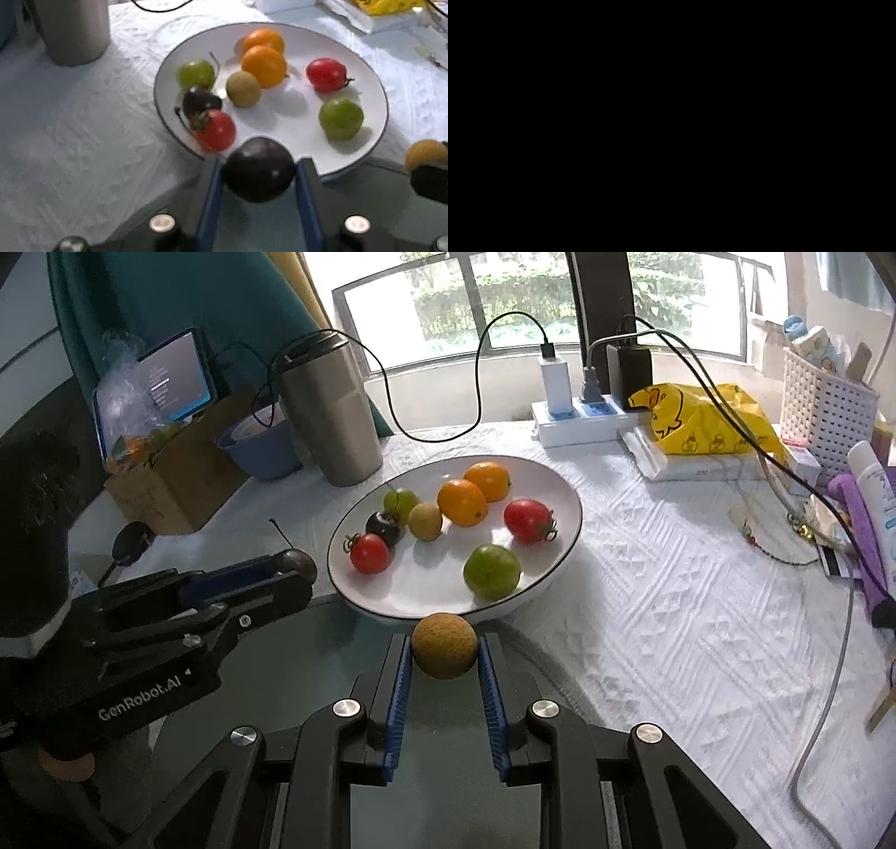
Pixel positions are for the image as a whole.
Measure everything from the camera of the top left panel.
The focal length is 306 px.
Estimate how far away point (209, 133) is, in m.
0.18
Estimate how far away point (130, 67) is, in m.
0.27
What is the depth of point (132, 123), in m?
0.22
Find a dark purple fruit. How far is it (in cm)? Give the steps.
Pixel: (259, 176)
Opposite edges: (235, 194), (283, 146)
Apparent span = √((283 - 235)² + (194 - 146)²) = 68 px
Real span ≈ 2.7 cm
Distance from the camera = focal length · real span / apparent span = 306 · 2.7 / 68 = 12.2 cm
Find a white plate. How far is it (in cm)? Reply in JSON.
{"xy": [373, 89], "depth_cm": 23.6}
